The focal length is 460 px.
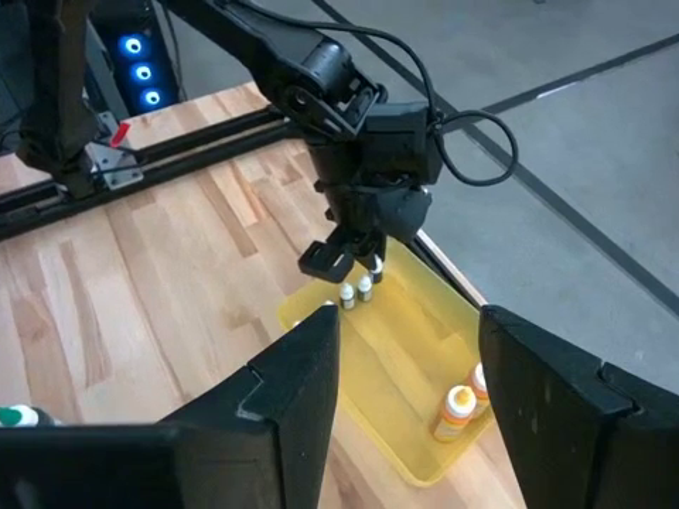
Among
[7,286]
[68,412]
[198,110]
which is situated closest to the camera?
[68,412]

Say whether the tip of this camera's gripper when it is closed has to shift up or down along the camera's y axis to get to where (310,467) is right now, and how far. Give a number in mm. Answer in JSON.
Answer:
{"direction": "down", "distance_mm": 19}

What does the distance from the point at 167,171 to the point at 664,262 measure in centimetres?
183.0

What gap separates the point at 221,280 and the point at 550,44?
283.9 cm

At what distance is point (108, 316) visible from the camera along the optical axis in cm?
60.8

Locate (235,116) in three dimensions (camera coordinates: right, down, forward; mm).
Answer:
(-182, -244, 828)

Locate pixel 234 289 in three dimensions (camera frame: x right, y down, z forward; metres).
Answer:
(-0.140, 0.046, 0.631)

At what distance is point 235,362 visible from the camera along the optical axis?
0.57 metres

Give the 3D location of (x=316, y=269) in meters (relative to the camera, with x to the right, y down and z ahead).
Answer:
(-0.023, 0.015, 0.475)

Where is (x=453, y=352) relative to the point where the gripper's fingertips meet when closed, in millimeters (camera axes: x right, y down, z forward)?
(125, 106, 462)

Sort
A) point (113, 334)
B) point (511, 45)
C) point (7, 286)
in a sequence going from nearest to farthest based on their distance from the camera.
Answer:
point (113, 334)
point (7, 286)
point (511, 45)

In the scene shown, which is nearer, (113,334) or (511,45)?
(113,334)

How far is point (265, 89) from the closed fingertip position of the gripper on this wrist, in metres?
0.34

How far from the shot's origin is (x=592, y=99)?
7.729ft

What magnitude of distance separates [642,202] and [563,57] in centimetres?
117.4

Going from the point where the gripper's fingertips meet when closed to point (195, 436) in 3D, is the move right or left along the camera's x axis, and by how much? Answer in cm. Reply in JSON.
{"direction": "left", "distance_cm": 3.1}

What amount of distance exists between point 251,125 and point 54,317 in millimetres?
424

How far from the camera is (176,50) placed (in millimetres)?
2513

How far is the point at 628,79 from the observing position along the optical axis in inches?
97.09

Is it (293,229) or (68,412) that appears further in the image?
(293,229)

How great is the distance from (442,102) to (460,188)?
24.73 inches

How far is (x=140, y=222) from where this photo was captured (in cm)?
70.2

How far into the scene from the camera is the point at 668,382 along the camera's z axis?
1413 millimetres

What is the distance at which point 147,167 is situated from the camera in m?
0.75

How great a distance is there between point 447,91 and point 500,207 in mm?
844

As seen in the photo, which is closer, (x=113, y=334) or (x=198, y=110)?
(x=113, y=334)

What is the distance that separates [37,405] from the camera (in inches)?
21.28
